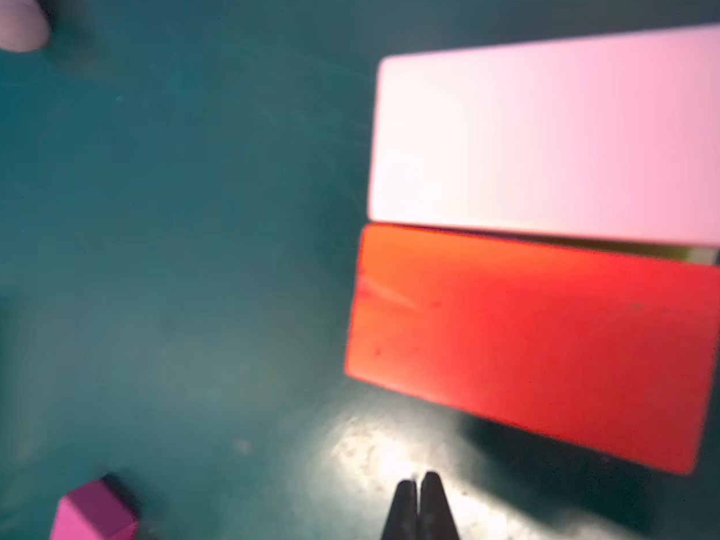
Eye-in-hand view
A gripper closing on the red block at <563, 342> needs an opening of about three centimetres.
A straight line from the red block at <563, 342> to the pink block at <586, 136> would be three centimetres long.
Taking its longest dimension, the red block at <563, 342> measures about six centimetres.
